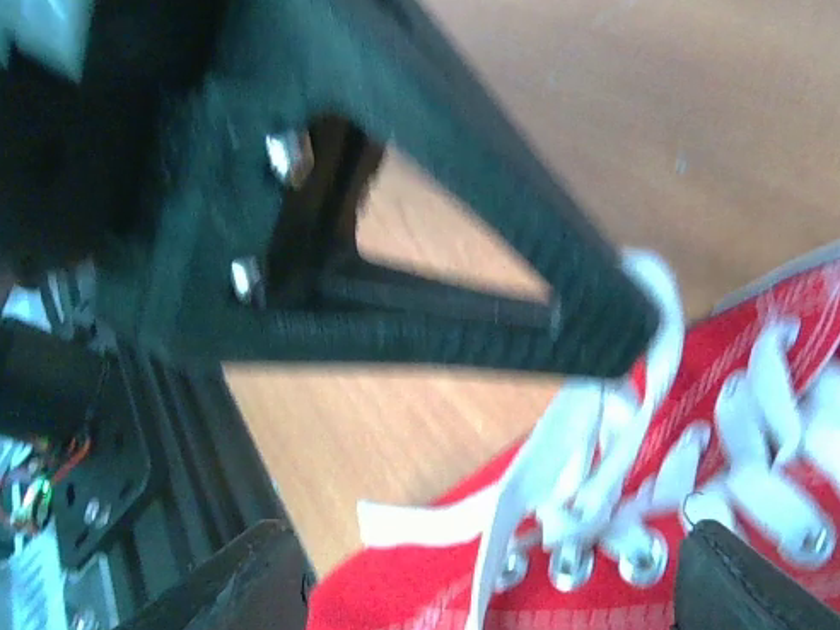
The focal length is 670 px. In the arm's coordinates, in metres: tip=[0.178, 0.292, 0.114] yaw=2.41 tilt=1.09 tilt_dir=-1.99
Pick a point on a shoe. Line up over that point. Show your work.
Shoe: pixel (837, 419)
Where the gripper would land: (625, 611)
Gap right in the picture ≈ 0.047 m
Gap up in the picture ≈ 0.036 m
Picture right, in the arm's axes = (cos(yaw), sin(yaw)) = (cos(2.41), sin(2.41)) = (-0.744, 0.668)
Picture up, in the arm's axes = (-sin(yaw), cos(yaw)) = (-0.668, -0.744)
Move = gap right · picture right + gap up · picture up = 0.047 · (-0.744, 0.668) + 0.036 · (-0.668, -0.744) = (-0.059, 0.005) m
Goal = tip + move = (0.178, 0.292) + (-0.059, 0.005) = (0.119, 0.297) m
Distance to move = √((-0.059)² + 0.005²) = 0.059 m
Already lined up (within 0.02 m)? 0.059 ≥ 0.02, so no
